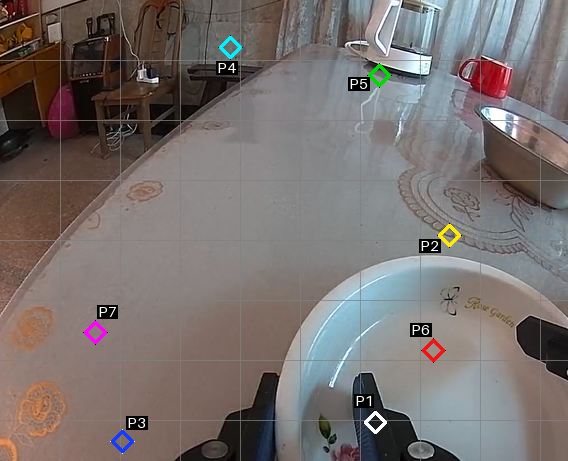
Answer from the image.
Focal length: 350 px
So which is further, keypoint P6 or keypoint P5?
Keypoint P5
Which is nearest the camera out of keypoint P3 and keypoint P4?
Keypoint P3
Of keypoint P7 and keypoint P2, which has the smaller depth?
Keypoint P7
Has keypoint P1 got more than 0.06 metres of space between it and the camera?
Yes
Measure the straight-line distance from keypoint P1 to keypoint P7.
0.129 metres
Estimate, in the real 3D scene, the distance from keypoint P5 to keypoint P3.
0.640 metres
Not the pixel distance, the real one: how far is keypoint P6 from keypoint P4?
2.209 metres
